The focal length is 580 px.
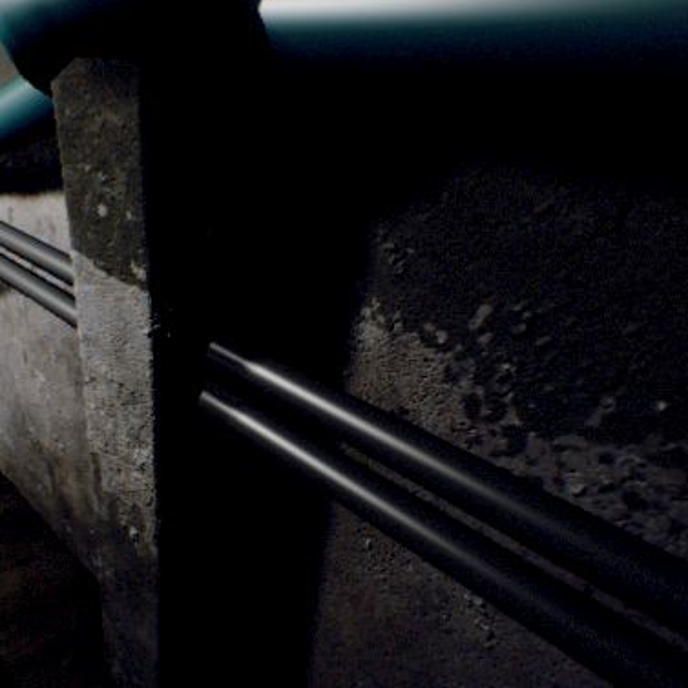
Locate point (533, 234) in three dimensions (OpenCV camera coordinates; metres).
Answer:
(0.22, -0.12, 0.72)

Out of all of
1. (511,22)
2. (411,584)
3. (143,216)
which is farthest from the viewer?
(411,584)

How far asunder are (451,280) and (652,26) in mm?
373

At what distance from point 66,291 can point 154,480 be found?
0.69 m

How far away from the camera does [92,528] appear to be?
187 centimetres

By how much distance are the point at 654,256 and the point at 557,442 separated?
0.24m

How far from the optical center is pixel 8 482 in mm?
2371

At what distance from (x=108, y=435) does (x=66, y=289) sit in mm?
671

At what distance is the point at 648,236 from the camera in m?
0.64

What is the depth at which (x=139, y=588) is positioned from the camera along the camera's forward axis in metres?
1.18

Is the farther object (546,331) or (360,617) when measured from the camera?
(360,617)

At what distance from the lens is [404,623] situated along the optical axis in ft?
3.21

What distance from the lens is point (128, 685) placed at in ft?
4.40

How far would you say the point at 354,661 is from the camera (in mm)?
1083

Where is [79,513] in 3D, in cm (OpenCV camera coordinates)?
(-92, 59, 192)

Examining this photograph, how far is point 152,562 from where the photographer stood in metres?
1.11

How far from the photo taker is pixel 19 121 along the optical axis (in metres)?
1.24

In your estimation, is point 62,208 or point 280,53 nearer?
point 280,53

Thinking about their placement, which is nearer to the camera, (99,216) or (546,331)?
(546,331)

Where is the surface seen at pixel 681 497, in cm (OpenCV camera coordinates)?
(37, 17, 66)

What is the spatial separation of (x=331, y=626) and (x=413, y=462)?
0.56 metres

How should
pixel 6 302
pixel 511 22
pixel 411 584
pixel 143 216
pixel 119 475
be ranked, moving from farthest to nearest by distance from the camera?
pixel 6 302 > pixel 119 475 > pixel 411 584 > pixel 143 216 > pixel 511 22

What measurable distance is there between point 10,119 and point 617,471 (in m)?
1.33
